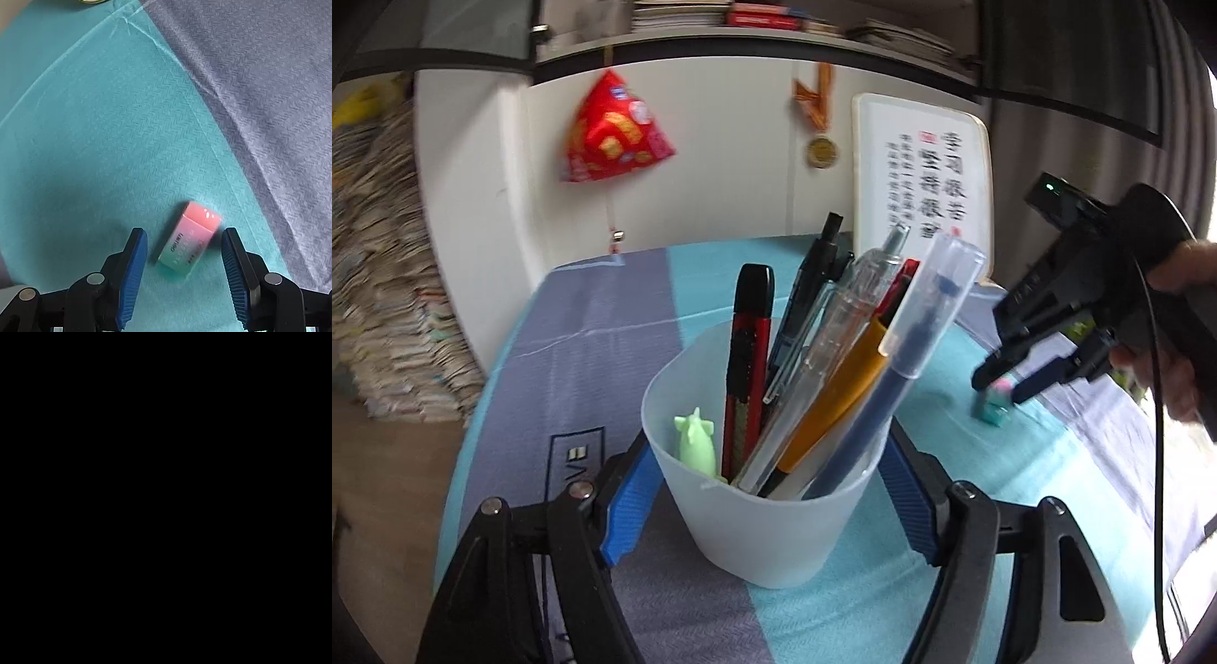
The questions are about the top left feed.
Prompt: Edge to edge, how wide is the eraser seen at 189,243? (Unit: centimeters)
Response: 2.1 cm.

